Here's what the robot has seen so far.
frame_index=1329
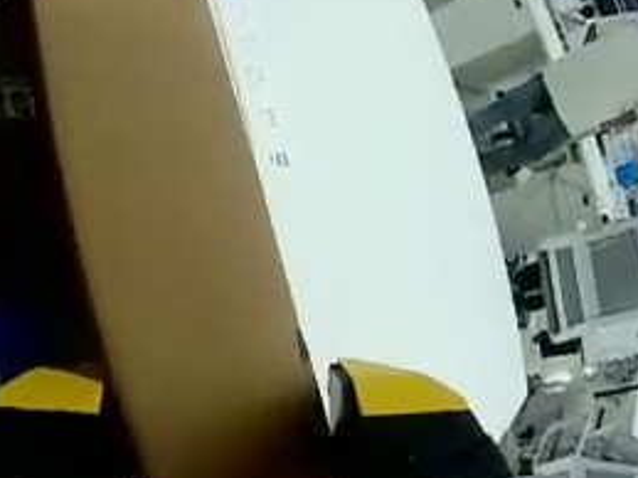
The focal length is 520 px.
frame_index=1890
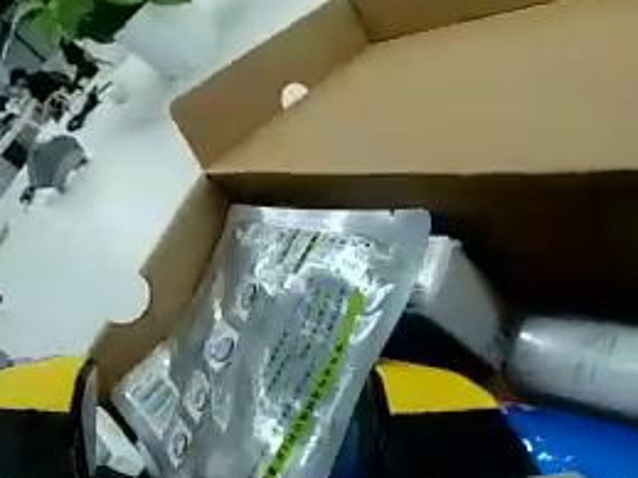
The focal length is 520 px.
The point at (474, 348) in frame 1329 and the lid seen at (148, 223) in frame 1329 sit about 28.8 inches from each other.
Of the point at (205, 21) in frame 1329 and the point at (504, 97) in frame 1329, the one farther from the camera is the point at (504, 97) in frame 1329.
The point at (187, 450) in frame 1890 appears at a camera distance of 6.1 inches.
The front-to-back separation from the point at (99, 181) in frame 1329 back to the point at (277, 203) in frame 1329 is 14.5 inches.
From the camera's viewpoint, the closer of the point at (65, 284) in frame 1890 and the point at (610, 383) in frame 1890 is the point at (610, 383) in frame 1890.
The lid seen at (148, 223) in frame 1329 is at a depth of 3.8 inches.
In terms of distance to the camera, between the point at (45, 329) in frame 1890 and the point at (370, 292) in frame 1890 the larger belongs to the point at (45, 329) in frame 1890.
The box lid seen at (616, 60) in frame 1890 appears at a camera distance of 5.9 inches.
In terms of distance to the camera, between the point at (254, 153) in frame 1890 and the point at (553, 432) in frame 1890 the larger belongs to the point at (254, 153) in frame 1890.
